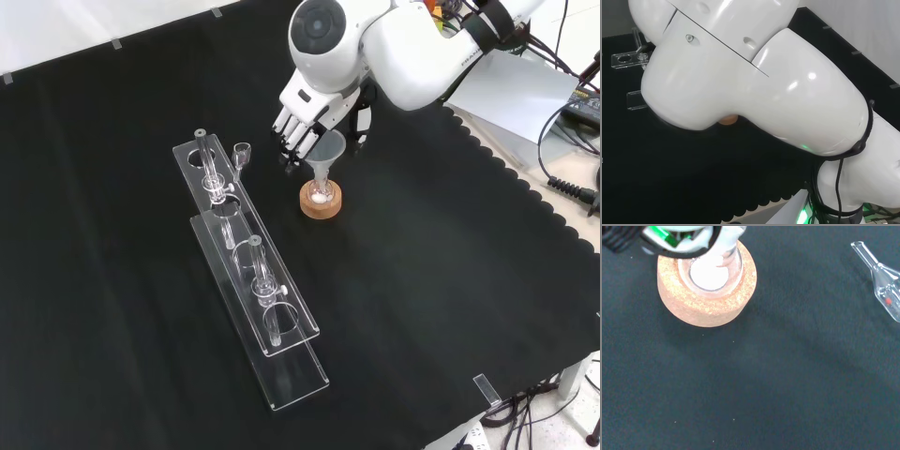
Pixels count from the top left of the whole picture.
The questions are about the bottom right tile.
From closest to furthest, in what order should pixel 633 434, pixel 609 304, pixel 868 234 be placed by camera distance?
pixel 633 434 → pixel 609 304 → pixel 868 234

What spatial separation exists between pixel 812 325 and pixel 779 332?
36 mm

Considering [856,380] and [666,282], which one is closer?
[666,282]

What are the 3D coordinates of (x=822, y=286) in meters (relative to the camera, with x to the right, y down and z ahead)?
(0.072, -0.054, 0.295)

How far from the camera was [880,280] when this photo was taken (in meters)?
0.31

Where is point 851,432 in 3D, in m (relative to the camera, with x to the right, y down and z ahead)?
(0.088, 0.083, 0.253)

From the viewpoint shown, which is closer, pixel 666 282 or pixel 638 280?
pixel 666 282

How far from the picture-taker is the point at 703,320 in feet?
0.75

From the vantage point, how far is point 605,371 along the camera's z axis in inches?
8.11

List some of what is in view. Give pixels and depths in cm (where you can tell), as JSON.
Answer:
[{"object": "flask", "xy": [710, 272], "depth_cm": 22.3}, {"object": "cork ring", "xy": [707, 291]}]

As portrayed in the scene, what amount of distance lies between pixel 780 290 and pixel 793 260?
4.0 centimetres

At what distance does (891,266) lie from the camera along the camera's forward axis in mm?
339

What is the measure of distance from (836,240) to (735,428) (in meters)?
0.23

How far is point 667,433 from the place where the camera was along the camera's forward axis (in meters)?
0.21

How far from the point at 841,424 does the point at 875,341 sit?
97mm

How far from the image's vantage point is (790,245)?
0.983 ft

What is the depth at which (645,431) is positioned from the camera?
0.661 feet

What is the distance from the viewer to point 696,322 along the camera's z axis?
23.2 centimetres
